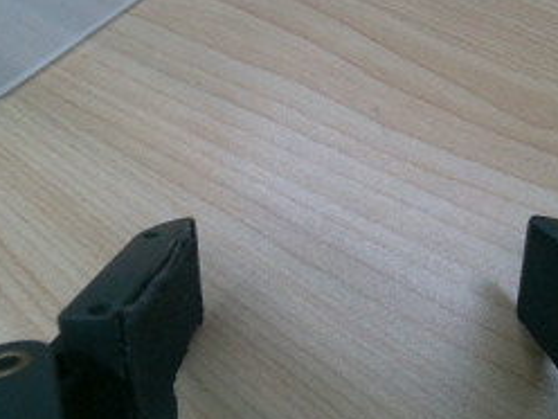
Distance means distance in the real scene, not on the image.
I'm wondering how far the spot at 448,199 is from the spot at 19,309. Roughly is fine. about 10 centimetres
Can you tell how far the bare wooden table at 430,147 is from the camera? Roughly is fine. about 13 centimetres
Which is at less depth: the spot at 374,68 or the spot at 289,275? the spot at 289,275
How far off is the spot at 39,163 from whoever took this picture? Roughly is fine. about 13 centimetres
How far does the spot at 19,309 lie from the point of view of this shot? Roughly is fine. about 11 centimetres
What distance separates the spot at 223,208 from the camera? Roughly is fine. about 12 centimetres
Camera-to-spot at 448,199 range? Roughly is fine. about 12 centimetres
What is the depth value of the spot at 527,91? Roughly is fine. about 13 centimetres
